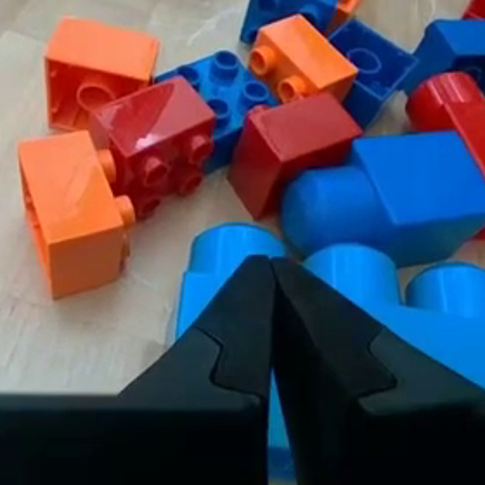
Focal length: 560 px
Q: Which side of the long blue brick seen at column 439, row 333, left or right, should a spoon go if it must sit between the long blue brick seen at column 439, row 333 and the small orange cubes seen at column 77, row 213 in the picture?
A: left
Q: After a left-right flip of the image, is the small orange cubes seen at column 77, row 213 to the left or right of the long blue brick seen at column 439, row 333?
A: right
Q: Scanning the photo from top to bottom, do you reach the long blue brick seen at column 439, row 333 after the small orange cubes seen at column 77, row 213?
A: yes
